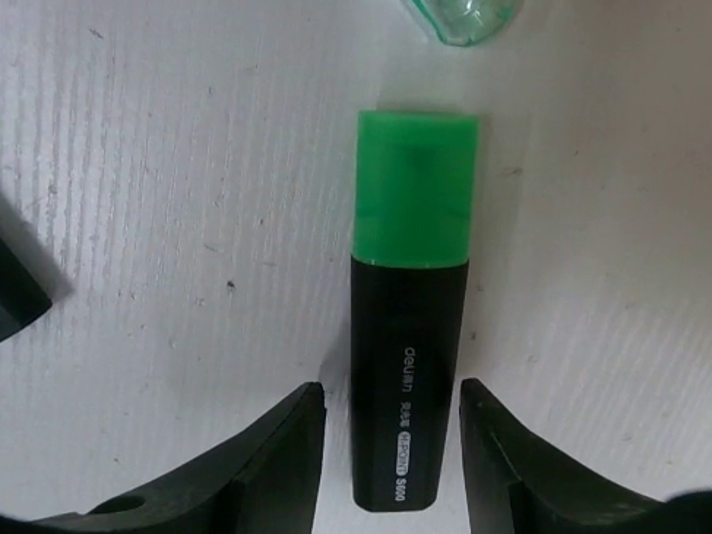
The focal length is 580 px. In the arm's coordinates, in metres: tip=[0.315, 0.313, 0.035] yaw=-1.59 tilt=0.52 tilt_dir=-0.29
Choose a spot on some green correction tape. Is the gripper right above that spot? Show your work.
Green correction tape: pixel (465, 0)
Where the gripper would land: (392, 393)
Offset right in the picture ≈ 0.016 m
Offset up in the picture ≈ 0.089 m
Picture right, in the arm's axes = (cos(yaw), sin(yaw)) = (cos(-1.59), sin(-1.59)) = (-0.019, -1.000)
Picture up, in the arm's axes = (-sin(yaw), cos(yaw)) = (1.000, -0.019)
Move = offset right * picture right + offset up * picture up = 0.016 * (-0.019, -1.000) + 0.089 * (1.000, -0.019) = (0.089, -0.018) m
Target = tip + move = (0.315, 0.313) + (0.089, -0.018) = (0.404, 0.295) m
Length of the move = sqrt(0.089^2 + (-0.018)^2) = 0.091 m
Lined up (within 0.02 m)? 0.091 >= 0.02, so no
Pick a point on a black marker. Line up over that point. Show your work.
Black marker: pixel (414, 157)
Where the gripper would land: (392, 393)
Offset right in the picture ≈ 0.005 m
Offset up in the picture ≈ 0.059 m
Picture right, in the arm's axes = (cos(yaw), sin(yaw)) = (cos(-1.59), sin(-1.59)) = (-0.019, -1.000)
Picture up, in the arm's axes = (-sin(yaw), cos(yaw)) = (1.000, -0.019)
Move = offset right * picture right + offset up * picture up = 0.005 * (-0.019, -1.000) + 0.059 * (1.000, -0.019) = (0.059, -0.006) m
Target = tip + move = (0.315, 0.313) + (0.059, -0.006) = (0.374, 0.307) m
Length of the move = sqrt(0.059^2 + (-0.006)^2) = 0.059 m
Already lined up (within 0.02 m)? 0.059 >= 0.02, so no
